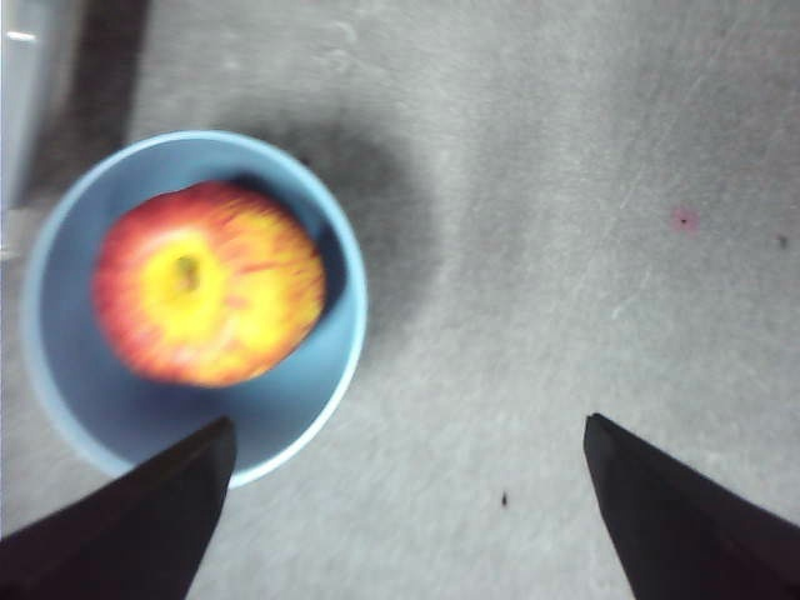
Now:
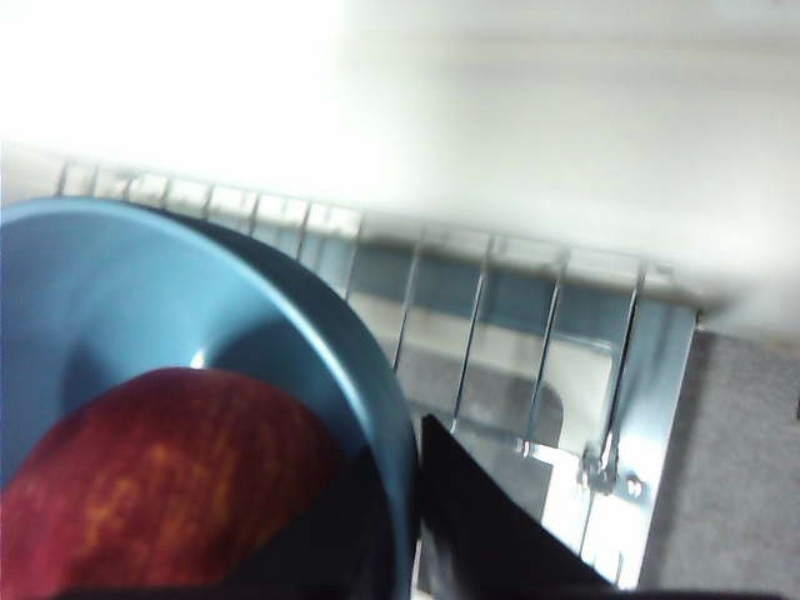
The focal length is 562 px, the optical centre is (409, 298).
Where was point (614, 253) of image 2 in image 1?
out of view
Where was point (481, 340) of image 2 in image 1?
out of view
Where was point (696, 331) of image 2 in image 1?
out of view
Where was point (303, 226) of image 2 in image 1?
out of view
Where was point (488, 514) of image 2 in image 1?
on the gripper
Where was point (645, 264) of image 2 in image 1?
out of view
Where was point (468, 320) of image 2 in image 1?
out of view
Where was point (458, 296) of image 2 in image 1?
out of view
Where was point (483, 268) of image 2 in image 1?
out of view
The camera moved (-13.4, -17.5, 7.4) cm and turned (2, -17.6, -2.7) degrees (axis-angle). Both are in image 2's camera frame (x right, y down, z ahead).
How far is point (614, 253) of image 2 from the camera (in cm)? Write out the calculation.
In image 1: out of view, so can't triangulate
Depth by eye ≈ 22.1 cm
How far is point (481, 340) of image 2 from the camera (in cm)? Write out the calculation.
In image 1: out of view, so can't triangulate
Depth by eye ≈ 24.3 cm
